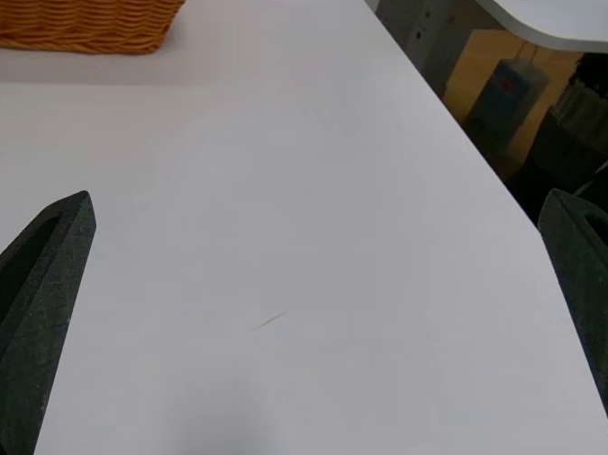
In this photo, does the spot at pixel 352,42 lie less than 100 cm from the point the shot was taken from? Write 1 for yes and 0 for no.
1
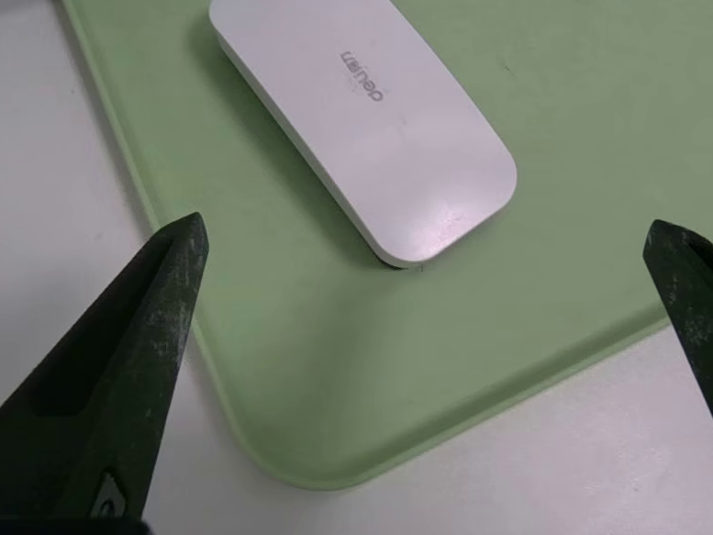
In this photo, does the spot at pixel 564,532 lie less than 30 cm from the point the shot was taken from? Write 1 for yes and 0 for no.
1
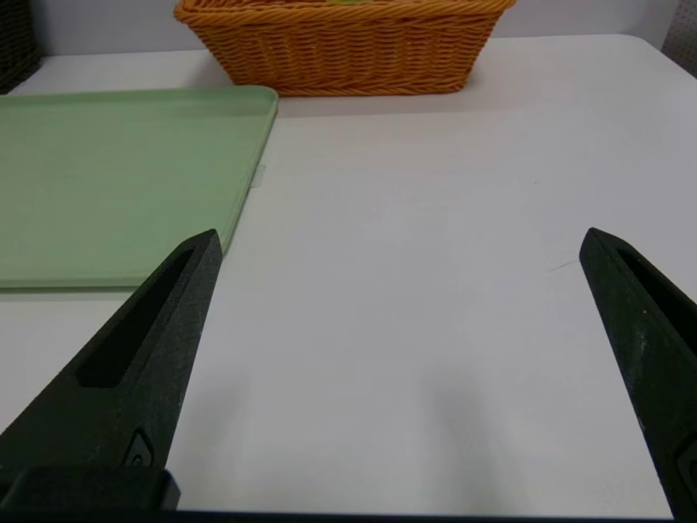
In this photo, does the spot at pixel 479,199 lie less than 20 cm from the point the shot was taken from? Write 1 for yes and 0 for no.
0
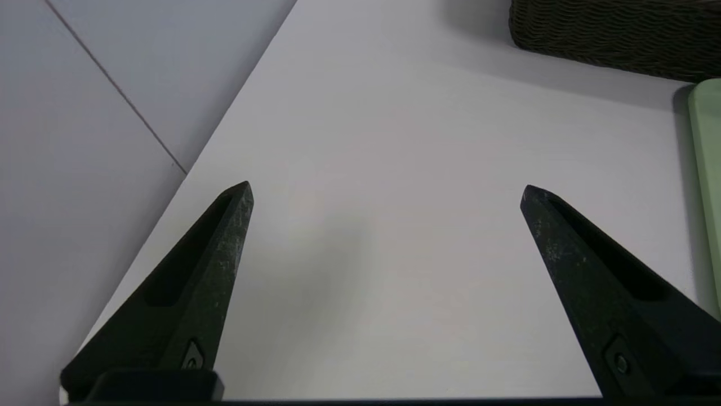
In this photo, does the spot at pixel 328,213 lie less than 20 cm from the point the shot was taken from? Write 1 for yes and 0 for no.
0
